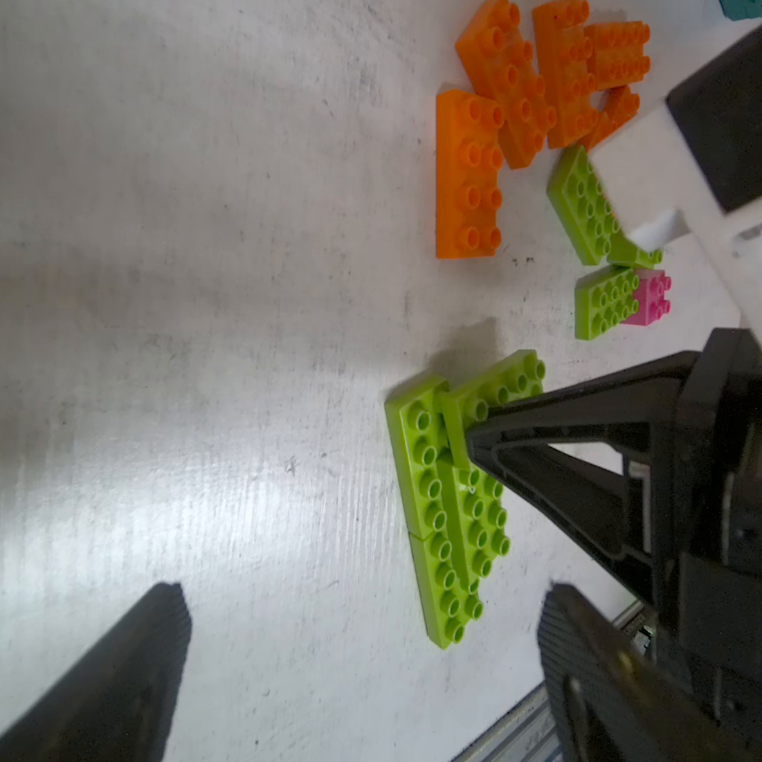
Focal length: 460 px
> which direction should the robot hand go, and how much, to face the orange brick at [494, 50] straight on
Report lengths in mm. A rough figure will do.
Move the gripper 55 mm to the right and 103 mm up.
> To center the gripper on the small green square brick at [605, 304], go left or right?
It's right for the small green square brick at [605, 304].
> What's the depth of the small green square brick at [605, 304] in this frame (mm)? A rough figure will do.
295 mm or so.
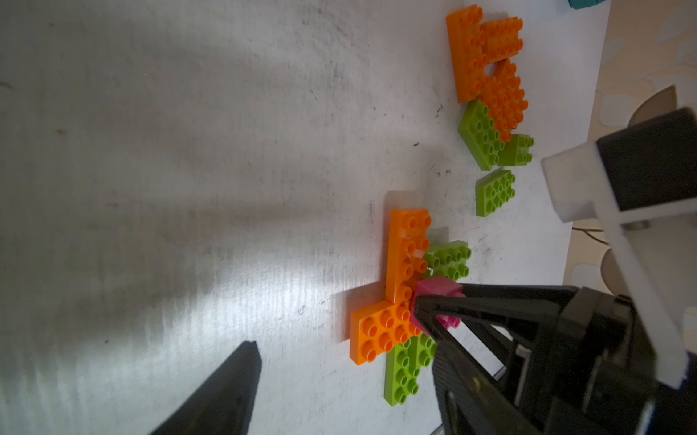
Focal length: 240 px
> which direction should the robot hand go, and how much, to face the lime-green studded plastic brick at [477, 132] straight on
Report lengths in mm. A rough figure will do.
Move the gripper 115 mm to the right and 54 mm up.
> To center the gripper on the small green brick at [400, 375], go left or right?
It's right for the small green brick at [400, 375].
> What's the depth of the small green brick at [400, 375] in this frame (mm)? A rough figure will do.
200 mm or so.
